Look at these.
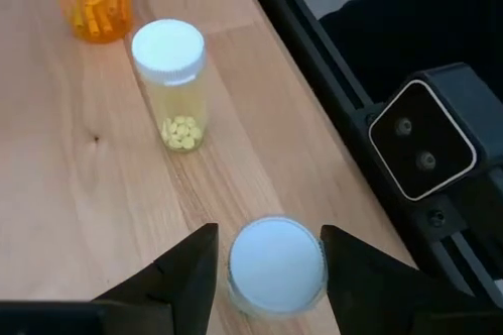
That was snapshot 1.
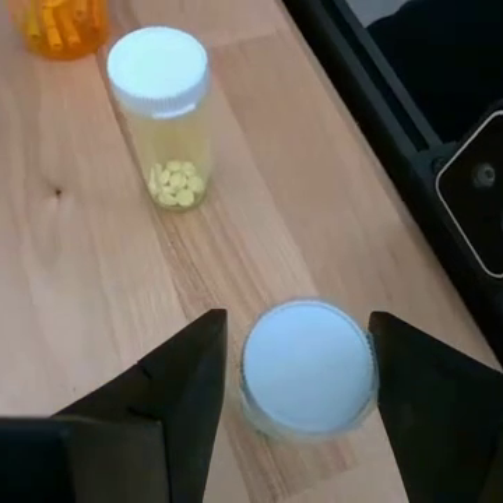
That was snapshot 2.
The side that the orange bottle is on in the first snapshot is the left.
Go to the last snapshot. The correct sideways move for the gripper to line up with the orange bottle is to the left.
